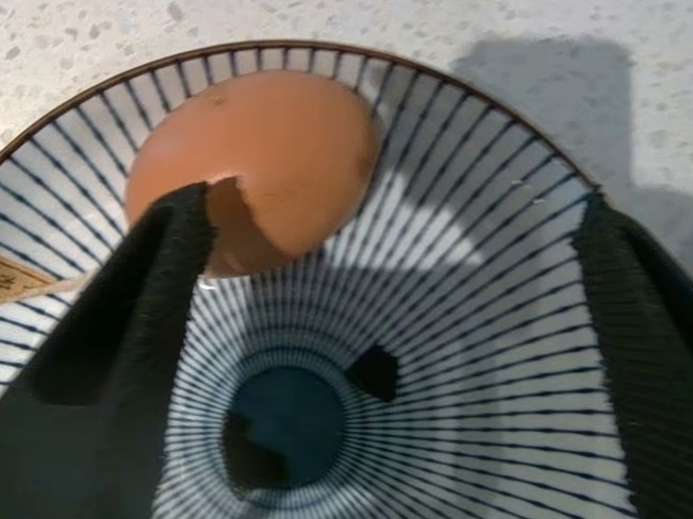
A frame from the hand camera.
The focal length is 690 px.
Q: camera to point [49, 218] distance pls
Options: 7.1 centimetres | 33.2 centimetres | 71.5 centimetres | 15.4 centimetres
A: 15.4 centimetres
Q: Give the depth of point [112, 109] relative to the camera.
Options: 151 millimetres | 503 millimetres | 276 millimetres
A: 151 millimetres
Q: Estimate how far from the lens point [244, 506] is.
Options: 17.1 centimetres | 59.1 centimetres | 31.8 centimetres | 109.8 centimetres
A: 17.1 centimetres
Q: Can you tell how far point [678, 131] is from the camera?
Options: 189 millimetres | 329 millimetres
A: 189 millimetres
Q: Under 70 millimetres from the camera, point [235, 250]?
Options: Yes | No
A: No
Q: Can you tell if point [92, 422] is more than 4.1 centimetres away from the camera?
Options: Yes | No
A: Yes
